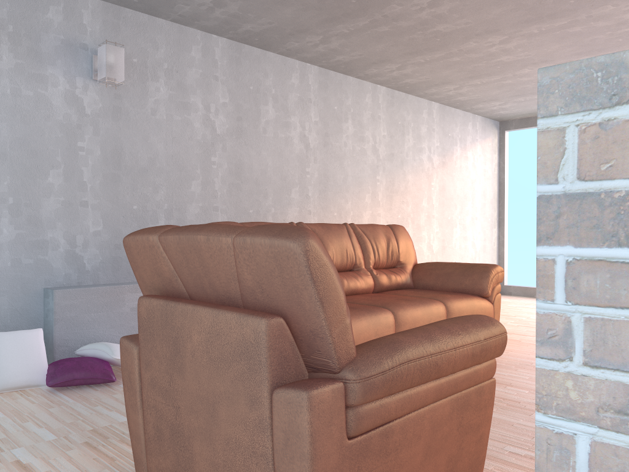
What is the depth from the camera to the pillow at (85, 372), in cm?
323.7
